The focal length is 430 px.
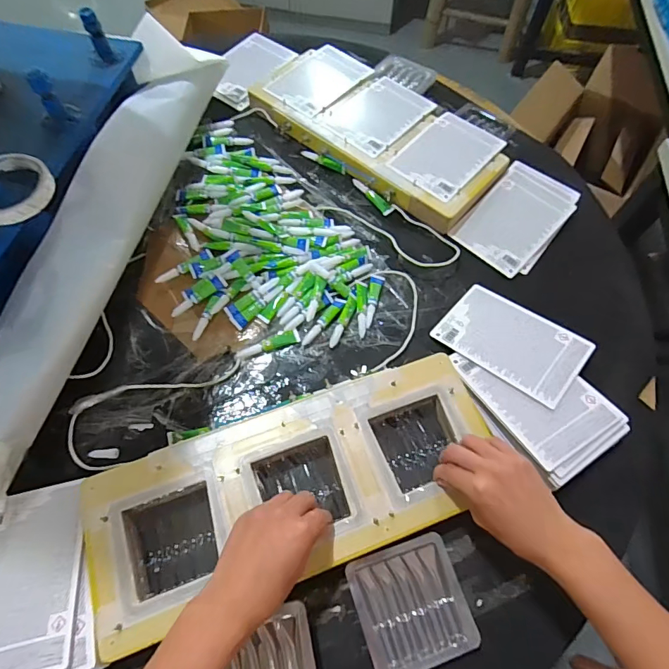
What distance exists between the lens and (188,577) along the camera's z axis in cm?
41.6

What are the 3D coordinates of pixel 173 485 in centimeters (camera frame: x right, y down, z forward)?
(-16.8, 15.8, 44.7)

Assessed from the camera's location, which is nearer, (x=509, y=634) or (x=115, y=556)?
(x=115, y=556)

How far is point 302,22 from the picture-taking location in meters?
2.007

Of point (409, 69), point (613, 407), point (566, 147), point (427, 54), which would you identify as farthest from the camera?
point (427, 54)

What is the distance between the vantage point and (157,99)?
59.8 cm

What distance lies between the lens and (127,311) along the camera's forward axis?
1.886ft

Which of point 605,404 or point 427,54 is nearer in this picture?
point 605,404

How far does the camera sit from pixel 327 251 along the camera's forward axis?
0.604 meters

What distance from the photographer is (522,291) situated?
0.597 meters

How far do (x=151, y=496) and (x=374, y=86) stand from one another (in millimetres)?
710

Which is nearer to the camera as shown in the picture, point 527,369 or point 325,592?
point 325,592

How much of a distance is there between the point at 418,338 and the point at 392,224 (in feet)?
0.650

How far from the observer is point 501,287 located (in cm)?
60.3

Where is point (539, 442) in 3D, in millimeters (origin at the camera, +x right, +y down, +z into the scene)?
(226, 119, 472)

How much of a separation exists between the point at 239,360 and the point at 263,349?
3.3cm

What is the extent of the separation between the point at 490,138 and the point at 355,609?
0.677 meters

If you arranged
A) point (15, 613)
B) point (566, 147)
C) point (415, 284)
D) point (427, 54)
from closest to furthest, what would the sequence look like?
point (15, 613) → point (415, 284) → point (566, 147) → point (427, 54)

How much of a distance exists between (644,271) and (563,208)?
0.902 ft

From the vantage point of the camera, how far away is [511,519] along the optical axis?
365 mm

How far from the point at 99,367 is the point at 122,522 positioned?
19.1 cm

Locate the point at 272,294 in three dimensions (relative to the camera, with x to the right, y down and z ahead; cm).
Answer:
(-8.2, -5.3, 56.9)

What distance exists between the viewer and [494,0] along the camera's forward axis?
2.075 meters
